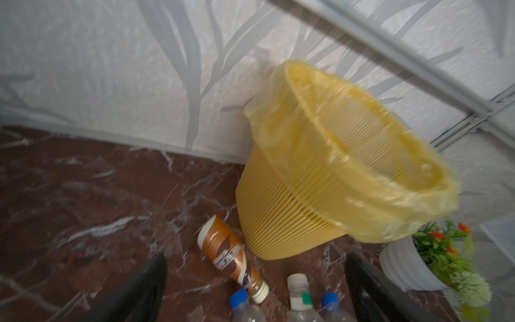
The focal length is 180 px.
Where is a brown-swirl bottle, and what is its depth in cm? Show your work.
Location: (231, 256)
Endpoints: (204, 223), (262, 302)
Span in the image = sqrt((262 - 204)**2 + (302 - 223)**2) = 98 px
Real span ~ 16.6 cm
Depth = focal length * real span / span in the image = 180 * 16.6 / 98 = 30.5 cm
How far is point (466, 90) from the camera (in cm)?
47.6
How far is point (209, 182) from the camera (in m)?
0.45
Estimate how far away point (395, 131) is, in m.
0.33
